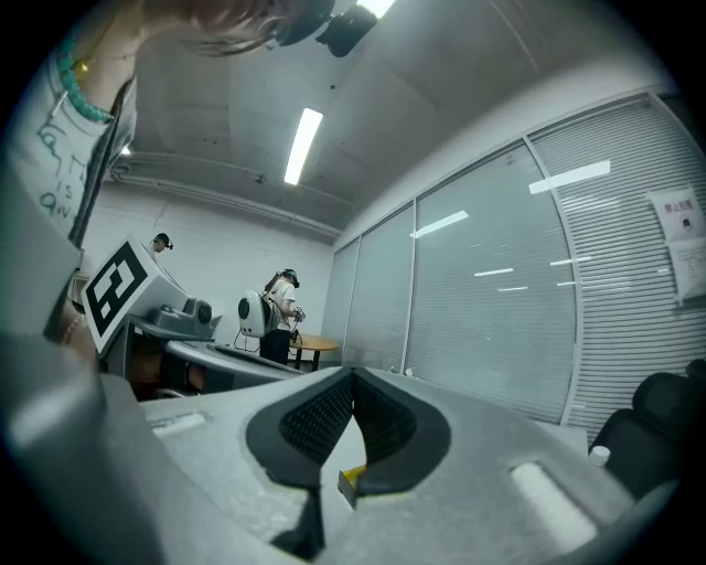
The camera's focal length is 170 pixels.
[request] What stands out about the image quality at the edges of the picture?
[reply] Dark corners and fisheye distortion
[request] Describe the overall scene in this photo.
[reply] A wide fisheye view looks past a gripper into an indoor room with white walls, ceiling lights and a long row of glass panels with blinds. In the background, people wearing headgear are standing, one of them carrying a white backpack-like device near a round wooden table. A black-and-white square marker is visible on the left, and black chairs are on the right.
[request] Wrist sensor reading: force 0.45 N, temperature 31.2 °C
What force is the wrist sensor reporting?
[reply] 0.45 N
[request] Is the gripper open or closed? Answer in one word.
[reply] Closed
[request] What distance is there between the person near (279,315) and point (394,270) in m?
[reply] Approximately 1.26 m.
